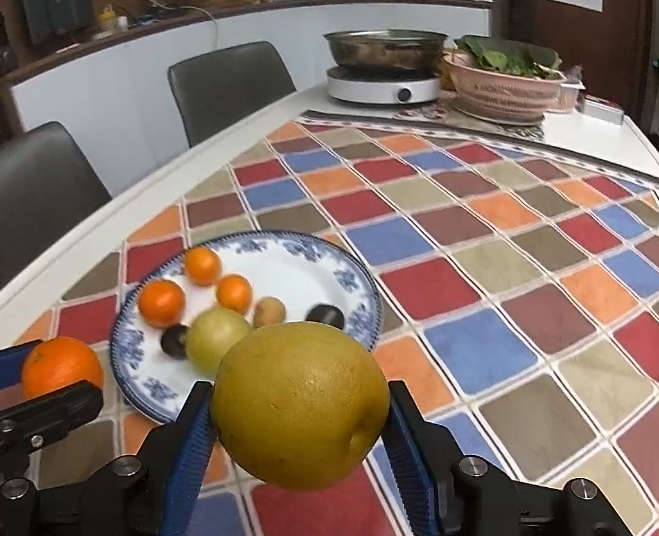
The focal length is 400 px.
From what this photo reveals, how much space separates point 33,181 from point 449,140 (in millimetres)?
838

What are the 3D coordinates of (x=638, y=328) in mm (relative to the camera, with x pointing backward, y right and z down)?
(-272, 278, 50)

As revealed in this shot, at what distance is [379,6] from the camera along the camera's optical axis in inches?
63.71

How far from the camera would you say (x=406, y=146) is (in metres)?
0.58

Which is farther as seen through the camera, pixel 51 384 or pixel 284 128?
pixel 284 128

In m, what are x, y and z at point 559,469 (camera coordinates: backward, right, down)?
(-0.193, 0.146, 0.122)

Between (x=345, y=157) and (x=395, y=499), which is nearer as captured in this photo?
(x=395, y=499)

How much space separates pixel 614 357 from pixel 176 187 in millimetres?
558

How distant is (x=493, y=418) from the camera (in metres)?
0.23

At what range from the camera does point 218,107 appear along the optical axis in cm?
88.4

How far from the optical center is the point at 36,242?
26.88 inches

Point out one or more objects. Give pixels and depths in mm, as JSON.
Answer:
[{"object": "yellow-green pear", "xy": [300, 415], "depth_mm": 89}, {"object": "plate", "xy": [325, 259], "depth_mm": 352}]

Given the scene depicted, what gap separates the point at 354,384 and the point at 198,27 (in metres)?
1.42

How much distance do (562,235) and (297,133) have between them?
45.9 cm

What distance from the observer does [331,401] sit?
92 millimetres

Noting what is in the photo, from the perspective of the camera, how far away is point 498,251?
0.37m

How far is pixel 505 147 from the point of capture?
58.5cm

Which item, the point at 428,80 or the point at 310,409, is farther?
the point at 428,80
